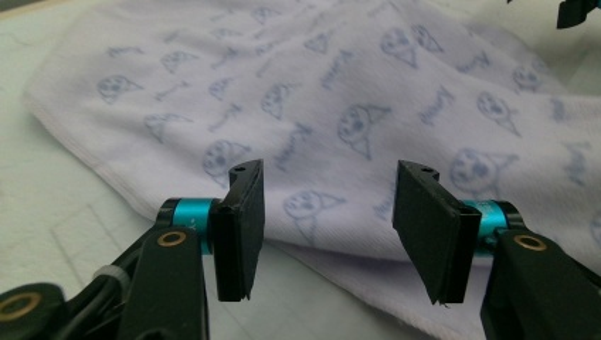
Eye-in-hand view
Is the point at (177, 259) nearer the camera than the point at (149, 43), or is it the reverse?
the point at (177, 259)

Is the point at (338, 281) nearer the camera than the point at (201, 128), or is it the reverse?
the point at (338, 281)

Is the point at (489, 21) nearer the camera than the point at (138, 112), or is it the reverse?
the point at (138, 112)

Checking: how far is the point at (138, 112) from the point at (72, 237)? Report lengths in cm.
9.5 cm

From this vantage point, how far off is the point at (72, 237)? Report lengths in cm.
15.5 cm

